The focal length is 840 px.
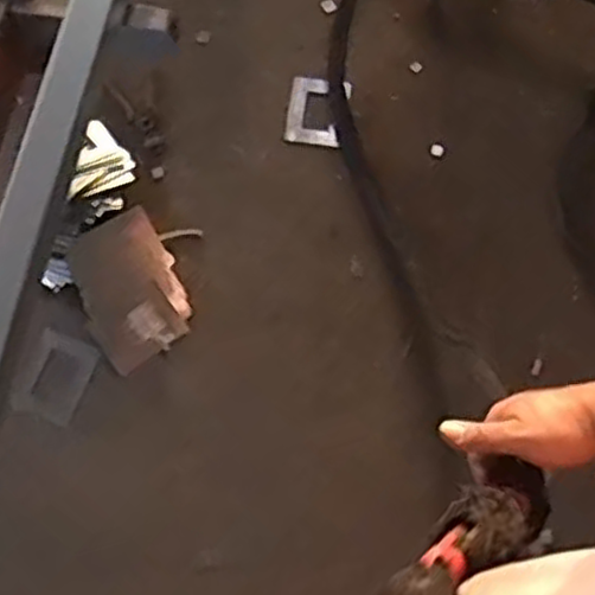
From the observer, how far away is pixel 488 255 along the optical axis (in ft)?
5.104

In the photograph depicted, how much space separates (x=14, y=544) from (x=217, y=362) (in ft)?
1.442

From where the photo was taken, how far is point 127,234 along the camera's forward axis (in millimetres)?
1545

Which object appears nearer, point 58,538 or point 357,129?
point 58,538

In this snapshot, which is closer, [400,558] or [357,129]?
[400,558]

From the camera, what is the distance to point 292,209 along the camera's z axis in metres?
1.593

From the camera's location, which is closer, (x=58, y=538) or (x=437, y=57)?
(x=58, y=538)

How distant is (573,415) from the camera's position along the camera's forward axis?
0.625 meters

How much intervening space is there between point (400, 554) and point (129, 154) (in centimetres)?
86.4

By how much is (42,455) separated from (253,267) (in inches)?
19.09

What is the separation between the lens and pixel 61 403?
1522 millimetres

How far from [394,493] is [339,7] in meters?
0.945

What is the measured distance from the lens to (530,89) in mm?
1586

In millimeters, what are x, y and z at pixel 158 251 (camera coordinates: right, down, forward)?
(-252, -88, 1542)

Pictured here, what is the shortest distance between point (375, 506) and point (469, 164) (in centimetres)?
65.4

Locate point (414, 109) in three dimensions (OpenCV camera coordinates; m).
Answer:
(0.233, -0.376, 1.627)

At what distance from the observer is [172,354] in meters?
1.538

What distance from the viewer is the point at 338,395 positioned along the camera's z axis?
148.7 cm

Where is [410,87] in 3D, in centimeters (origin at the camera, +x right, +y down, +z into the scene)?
(22.7, -42.2, 163.0)

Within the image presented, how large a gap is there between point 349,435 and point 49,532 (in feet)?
1.724

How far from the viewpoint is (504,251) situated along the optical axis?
5.113 ft
